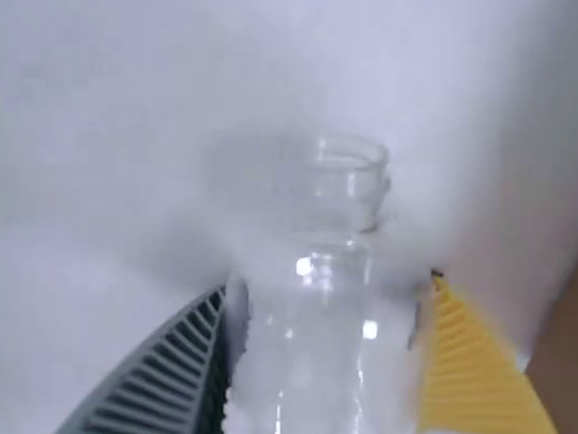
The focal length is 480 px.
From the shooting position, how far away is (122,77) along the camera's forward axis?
0.119 m

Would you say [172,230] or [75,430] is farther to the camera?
[172,230]

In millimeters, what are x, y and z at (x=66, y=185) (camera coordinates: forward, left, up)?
(133, 60, 8)

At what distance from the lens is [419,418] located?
3.19 inches

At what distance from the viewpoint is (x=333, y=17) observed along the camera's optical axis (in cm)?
11.0

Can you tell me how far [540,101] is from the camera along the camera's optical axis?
116 millimetres

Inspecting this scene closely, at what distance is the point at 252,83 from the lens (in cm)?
11.8

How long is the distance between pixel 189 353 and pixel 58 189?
66 millimetres

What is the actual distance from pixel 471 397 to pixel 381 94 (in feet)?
0.230

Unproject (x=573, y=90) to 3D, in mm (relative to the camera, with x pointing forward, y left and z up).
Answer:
(114, -68, 30)

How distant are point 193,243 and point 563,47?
10.6 centimetres

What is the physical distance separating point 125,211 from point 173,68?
0.043 meters

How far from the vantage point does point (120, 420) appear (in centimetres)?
8.1

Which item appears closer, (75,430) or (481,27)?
(75,430)

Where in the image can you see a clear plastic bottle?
(305,323)

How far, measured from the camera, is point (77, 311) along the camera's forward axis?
15.3cm

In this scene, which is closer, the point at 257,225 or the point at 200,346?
the point at 200,346

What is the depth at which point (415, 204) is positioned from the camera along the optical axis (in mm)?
130
